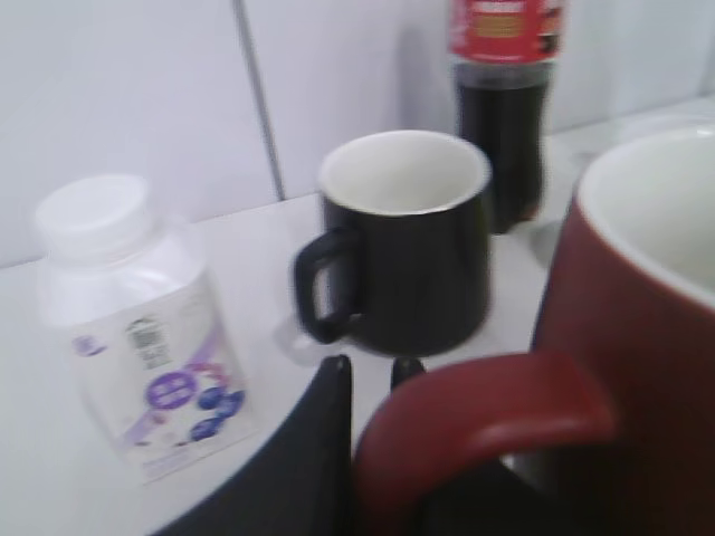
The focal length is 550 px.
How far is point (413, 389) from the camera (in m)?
0.074
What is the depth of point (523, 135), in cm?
32.0
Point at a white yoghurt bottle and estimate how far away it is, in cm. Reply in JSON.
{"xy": [139, 324], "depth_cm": 19.2}
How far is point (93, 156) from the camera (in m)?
0.354
